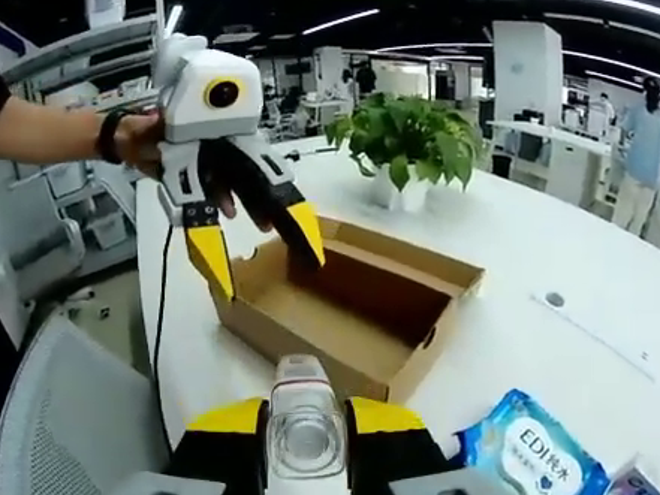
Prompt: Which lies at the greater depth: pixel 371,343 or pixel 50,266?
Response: pixel 50,266

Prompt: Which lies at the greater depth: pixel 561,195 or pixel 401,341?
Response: pixel 561,195

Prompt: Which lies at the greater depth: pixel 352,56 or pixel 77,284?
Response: pixel 352,56

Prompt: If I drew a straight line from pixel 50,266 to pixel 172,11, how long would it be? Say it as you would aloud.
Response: thirteen feet

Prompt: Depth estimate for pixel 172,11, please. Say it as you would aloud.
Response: ten feet

